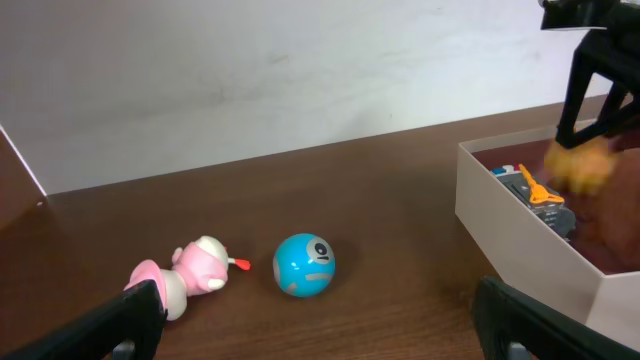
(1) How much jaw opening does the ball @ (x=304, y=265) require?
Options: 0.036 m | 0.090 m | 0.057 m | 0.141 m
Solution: 0.057 m
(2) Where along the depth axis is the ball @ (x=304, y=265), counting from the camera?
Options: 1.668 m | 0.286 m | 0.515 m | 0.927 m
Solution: 0.286 m
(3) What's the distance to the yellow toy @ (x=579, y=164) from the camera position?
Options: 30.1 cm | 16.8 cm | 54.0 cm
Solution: 30.1 cm
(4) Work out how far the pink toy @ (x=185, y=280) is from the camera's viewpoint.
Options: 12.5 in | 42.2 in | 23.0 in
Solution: 12.5 in
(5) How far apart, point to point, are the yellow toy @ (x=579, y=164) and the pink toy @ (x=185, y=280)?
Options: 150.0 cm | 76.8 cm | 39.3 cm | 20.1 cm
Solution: 39.3 cm
